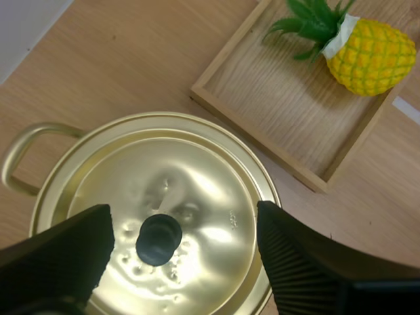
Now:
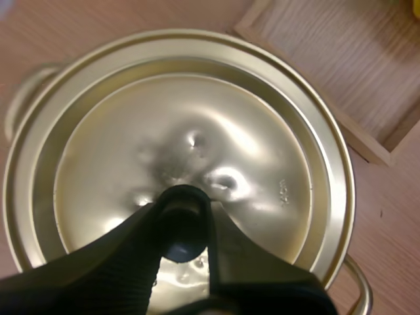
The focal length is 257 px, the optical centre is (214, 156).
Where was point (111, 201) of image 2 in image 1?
hidden
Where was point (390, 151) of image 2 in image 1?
[326, 182]
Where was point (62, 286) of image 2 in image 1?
on the gripper
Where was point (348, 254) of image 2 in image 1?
hidden
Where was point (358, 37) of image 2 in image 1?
[292, 91]
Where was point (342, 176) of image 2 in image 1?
[271, 199]
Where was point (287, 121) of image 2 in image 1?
[226, 158]
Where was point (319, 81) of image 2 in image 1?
[264, 125]
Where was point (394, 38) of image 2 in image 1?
[321, 91]
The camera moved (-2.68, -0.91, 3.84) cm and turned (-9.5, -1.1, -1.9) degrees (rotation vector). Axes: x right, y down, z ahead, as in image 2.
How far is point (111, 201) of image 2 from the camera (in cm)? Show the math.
In image 1: hidden, so can't triangulate
Estimated depth ≈ 14.0 cm
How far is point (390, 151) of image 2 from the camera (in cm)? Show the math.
In image 1: (326, 182)
Lens distortion: small
Corrected for the turn = (326, 182) rotated by (9.5, 1.1, 1.9) degrees = (331, 143)
Parallax in x = 331 − 390 = -59 px
Pixels from centre = 331 − 214 = 117 px
Depth = (focal length × move right − pixels from centre × move ahead) / parallax = (257 × (-2.68) − 117 × 3.84) / (-59) = (-688.76 − 449.28) / (-59) = -1138.04 / (-59) = 19.3 cm
